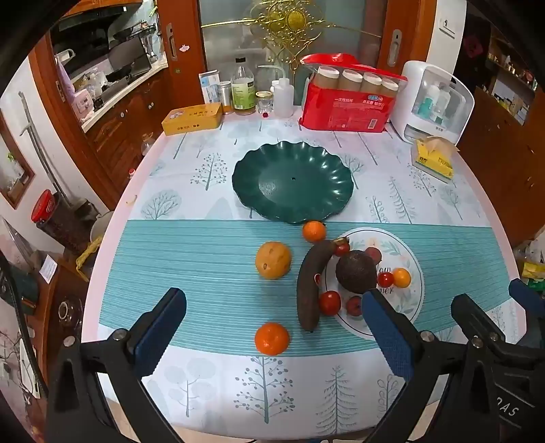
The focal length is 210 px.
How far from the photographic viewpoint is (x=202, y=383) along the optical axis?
229mm

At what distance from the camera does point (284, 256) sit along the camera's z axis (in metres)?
0.289

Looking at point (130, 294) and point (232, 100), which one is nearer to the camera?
point (130, 294)

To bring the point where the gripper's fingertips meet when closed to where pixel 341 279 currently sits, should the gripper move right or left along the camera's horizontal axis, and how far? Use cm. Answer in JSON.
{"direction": "right", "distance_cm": 10.0}

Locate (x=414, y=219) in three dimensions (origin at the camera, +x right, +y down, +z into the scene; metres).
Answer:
(0.310, -0.025, 0.379)

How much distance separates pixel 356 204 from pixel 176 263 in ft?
1.174

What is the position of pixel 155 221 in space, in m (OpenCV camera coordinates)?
(-0.233, -0.019, 0.376)

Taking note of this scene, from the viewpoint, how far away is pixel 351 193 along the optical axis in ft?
1.223

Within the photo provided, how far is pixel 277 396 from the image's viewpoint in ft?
0.727

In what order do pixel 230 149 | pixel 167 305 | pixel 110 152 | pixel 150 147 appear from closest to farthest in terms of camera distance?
1. pixel 167 305
2. pixel 230 149
3. pixel 110 152
4. pixel 150 147

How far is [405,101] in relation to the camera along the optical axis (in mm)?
457

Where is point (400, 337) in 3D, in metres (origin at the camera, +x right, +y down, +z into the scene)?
(0.053, 0.044, 0.066)

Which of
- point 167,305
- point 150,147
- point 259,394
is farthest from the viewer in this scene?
point 150,147

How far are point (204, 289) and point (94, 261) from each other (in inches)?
48.08

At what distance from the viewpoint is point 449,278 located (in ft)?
0.995

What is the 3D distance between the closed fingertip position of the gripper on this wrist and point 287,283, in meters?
0.191

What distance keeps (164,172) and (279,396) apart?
518mm

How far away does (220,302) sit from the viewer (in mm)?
296

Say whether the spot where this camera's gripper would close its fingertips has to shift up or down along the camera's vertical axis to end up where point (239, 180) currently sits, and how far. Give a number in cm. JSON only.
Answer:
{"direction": "up", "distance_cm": 13.3}

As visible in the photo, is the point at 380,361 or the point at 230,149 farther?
the point at 230,149

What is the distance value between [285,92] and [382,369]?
69.0 cm

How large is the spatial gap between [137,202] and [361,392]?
1.846 feet

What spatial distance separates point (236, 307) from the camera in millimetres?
293

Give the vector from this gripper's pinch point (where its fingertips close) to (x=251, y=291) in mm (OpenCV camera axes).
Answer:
(-29, 57, 176)

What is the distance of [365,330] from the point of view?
0.883ft

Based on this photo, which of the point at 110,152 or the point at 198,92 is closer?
the point at 198,92

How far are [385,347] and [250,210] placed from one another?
1.109ft
